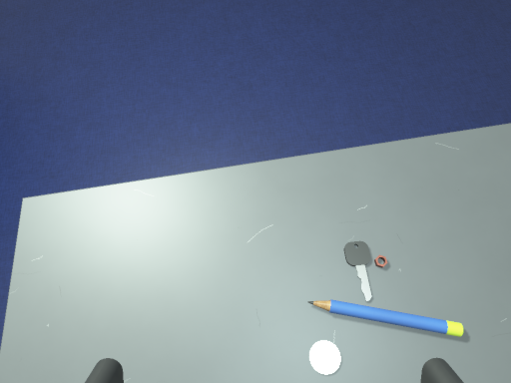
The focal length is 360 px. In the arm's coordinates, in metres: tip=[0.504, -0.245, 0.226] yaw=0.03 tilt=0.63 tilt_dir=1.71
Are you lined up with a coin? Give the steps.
Coin: at (324, 357)
Spot straight below the gripper: (275, 367)
Offset right in the image: about 0.040 m
Offset up in the image: about 0.008 m
Image right, in the arm's axes = (cos(yaw), sin(yaw)) = (cos(0.03), sin(0.03)) = (1.000, 0.030)
Image up, in the arm's axes = (-sin(yaw), cos(yaw)) = (-0.030, 1.000)
Move = offset right * image right + offset up * image up = 0.040 * (1.000, 0.030) + 0.008 * (-0.030, 1.000) = (0.040, 0.009) m
Target = tip + move = (0.504, -0.245) + (0.040, 0.009) = (0.544, -0.236) m
Distance to move = sqrt(0.040^2 + 0.009^2) = 0.041 m
Lined up (within 0.02 m)? 0.041 >= 0.02, so no
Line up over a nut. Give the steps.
Nut: at (383, 258)
Spot straight below the gripper: (275, 367)
Offset right in the image: about 0.100 m
Offset up in the image: about 0.088 m
Image right, in the arm's axes = (cos(yaw), sin(yaw)) = (cos(0.03), sin(0.03)) = (1.000, 0.030)
Image up, in the arm's axes = (-sin(yaw), cos(yaw)) = (-0.030, 1.000)
Move = offset right * image right + offset up * image up = 0.100 * (1.000, 0.030) + 0.088 * (-0.030, 1.000) = (0.097, 0.091) m
Target = tip + move = (0.504, -0.245) + (0.097, 0.091) = (0.601, -0.154) m
Distance to move = sqrt(0.097^2 + 0.091^2) = 0.133 m
Lined up before moving (within 0.02 m)? 0.133 >= 0.02, so no
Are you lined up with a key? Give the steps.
Key: at (359, 262)
Spot straight below the gripper: (275, 367)
Offset right in the image: about 0.079 m
Offset up in the image: about 0.085 m
Image right, in the arm's axes = (cos(yaw), sin(yaw)) = (cos(0.03), sin(0.03)) = (1.000, 0.030)
Image up, in the arm's axes = (-sin(yaw), cos(yaw)) = (-0.030, 1.000)
Move = offset right * image right + offset up * image up = 0.079 * (1.000, 0.030) + 0.085 * (-0.030, 1.000) = (0.076, 0.087) m
Target = tip + move = (0.504, -0.245) + (0.076, 0.087) = (0.580, -0.158) m
Distance to move = sqrt(0.076^2 + 0.087^2) = 0.116 m
Lined up (within 0.02 m)? 0.116 >= 0.02, so no
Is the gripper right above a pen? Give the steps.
Pen: at (391, 317)
Spot straight below the gripper: (275, 367)
Offset right in the image: about 0.097 m
Offset up in the image: about 0.037 m
Image right, in the arm's axes = (cos(yaw), sin(yaw)) = (cos(0.03), sin(0.03)) = (1.000, 0.030)
Image up, in the arm's axes = (-sin(yaw), cos(yaw)) = (-0.030, 1.000)
Move = offset right * image right + offset up * image up = 0.097 * (1.000, 0.030) + 0.037 * (-0.030, 1.000) = (0.096, 0.040) m
Target = tip + move = (0.504, -0.245) + (0.096, 0.040) = (0.600, -0.205) m
Distance to move = sqrt(0.096^2 + 0.040^2) = 0.104 m
Lined up (within 0.02 m)? 0.104 >= 0.02, so no
